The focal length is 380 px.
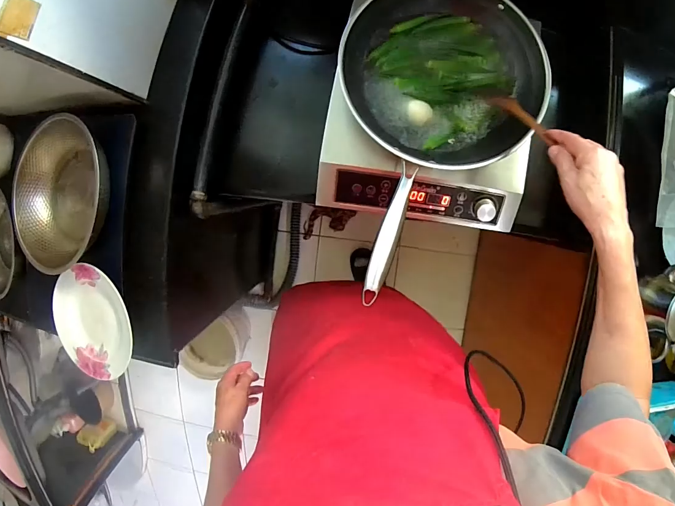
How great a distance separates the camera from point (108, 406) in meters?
1.429

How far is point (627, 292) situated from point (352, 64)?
508 millimetres

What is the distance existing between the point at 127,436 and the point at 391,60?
75.62 inches

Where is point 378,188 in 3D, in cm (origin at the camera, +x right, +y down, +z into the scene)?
(6.6, -10.7, 61.8)

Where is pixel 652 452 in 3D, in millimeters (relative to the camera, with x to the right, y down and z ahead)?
(232, 160, 184)

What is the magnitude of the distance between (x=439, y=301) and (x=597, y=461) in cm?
120.6

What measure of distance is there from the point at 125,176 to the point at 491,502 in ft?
2.119

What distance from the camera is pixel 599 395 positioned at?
274 mm

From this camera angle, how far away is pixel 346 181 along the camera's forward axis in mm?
623

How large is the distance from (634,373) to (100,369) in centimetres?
81.0

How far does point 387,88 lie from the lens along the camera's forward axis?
56.5cm

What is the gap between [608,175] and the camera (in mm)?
324

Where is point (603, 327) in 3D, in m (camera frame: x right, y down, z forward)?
(0.292, 0.085, 0.340)

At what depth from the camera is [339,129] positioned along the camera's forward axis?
59.3cm

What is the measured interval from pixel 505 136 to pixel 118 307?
2.314 feet

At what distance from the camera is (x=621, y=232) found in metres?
0.314

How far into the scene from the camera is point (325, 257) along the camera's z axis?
4.689ft

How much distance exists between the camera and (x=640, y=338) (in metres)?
0.308
